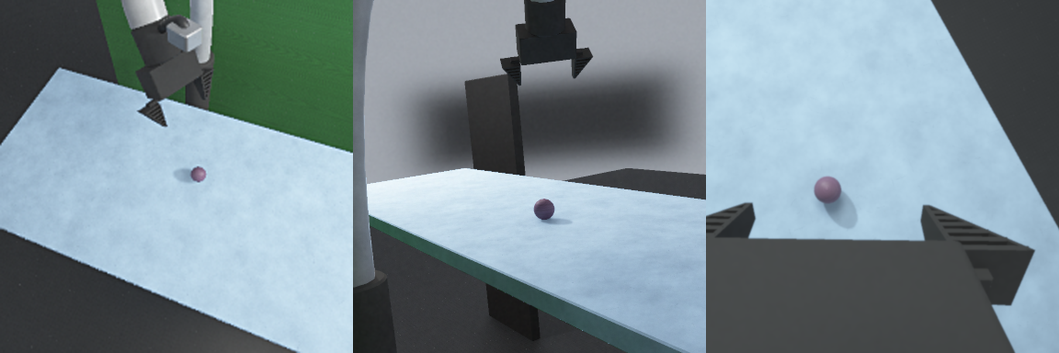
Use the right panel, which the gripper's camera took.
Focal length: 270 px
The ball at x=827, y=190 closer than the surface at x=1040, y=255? yes
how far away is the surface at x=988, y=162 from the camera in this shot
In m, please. 0.44
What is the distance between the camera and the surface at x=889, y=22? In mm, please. 447
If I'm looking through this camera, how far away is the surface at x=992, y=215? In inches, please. 17
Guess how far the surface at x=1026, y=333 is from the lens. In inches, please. 16
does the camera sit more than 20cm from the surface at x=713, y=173 yes
